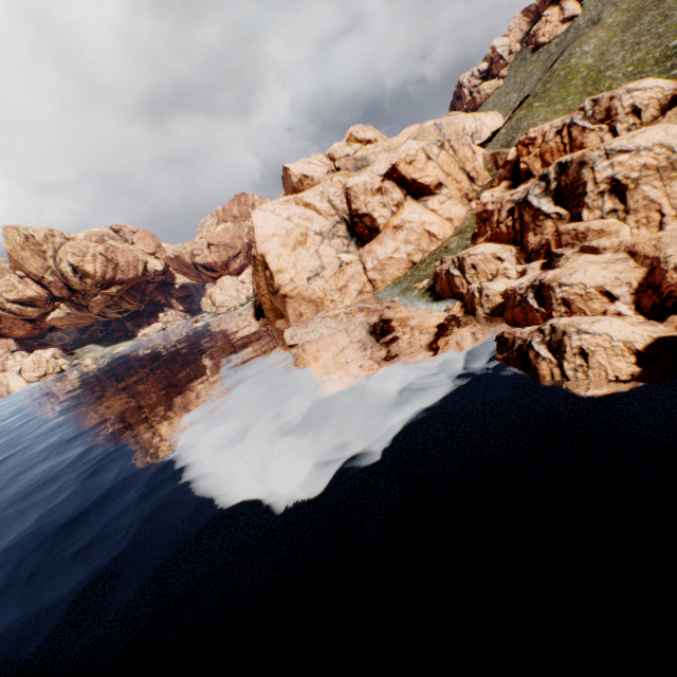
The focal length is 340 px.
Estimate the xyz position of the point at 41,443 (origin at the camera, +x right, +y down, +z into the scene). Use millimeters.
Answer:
(-32378, 11485, 36938)

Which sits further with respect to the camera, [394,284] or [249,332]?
[249,332]

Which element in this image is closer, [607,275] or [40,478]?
[607,275]

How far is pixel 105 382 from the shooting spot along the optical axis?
6150 centimetres

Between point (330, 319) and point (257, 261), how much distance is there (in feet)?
81.4

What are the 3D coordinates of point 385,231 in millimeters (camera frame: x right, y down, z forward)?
(7727, -17624, 55562)

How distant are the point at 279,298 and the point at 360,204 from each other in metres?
21.6

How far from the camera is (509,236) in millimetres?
29812

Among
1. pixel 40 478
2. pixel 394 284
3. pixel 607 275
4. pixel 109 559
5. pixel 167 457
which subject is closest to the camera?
pixel 109 559

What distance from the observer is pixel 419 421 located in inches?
658

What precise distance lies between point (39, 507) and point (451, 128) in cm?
7445

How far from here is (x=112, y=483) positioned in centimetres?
2178

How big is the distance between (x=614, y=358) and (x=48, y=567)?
1085 inches

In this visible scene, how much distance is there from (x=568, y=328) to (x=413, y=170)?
163ft

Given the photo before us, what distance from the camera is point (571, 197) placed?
82.4 ft

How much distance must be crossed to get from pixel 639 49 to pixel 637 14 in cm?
1713

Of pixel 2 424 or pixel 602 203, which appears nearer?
pixel 602 203

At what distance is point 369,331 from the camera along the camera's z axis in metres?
34.2

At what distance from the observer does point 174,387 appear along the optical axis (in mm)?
40312

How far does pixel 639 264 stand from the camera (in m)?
18.5

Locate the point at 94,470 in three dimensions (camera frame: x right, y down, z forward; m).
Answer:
(-17.95, 9.70, 24.92)

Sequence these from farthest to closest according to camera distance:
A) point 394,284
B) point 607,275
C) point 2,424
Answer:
point 2,424
point 394,284
point 607,275

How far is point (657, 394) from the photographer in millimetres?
13055
